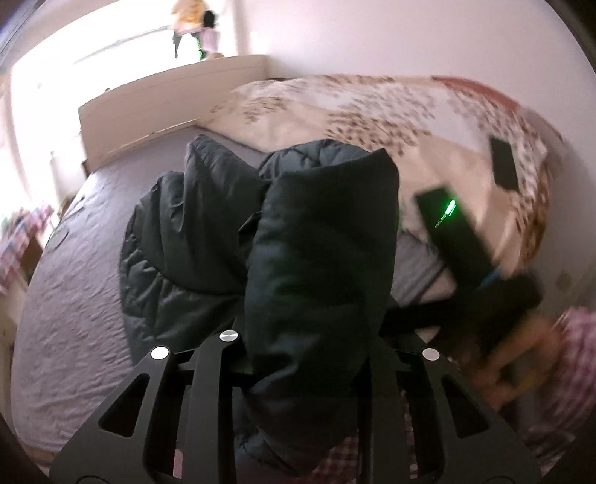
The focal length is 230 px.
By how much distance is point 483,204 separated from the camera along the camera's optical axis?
35.4 centimetres

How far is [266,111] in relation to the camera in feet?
3.174

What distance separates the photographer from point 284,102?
3.082ft

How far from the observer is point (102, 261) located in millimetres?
419

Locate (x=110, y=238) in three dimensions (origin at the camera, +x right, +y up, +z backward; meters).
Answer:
(-0.528, 0.007, -0.493)

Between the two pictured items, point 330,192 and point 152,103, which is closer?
point 330,192

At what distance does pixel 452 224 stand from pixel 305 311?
0.474ft

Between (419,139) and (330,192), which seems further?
(419,139)

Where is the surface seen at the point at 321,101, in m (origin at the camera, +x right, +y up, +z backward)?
(0.098, 0.590, -0.834)

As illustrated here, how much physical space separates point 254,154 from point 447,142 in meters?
0.710

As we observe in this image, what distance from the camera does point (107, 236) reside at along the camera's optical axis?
50.6 centimetres

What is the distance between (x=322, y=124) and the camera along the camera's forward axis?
29.41 inches

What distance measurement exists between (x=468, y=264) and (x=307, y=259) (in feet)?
0.435

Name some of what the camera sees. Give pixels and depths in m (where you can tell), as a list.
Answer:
- floral cream duvet (375, 110): 0.658 m
- dark green quilted puffer jacket (318, 238): 0.075 m
- grey bed sheet (73, 298)
- white headboard (168, 102): 1.455 m
- green light (450, 207)

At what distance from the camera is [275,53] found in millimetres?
1553

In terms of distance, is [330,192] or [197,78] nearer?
[330,192]

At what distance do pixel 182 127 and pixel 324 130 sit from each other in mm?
1564

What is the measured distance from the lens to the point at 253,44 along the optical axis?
171.1 centimetres
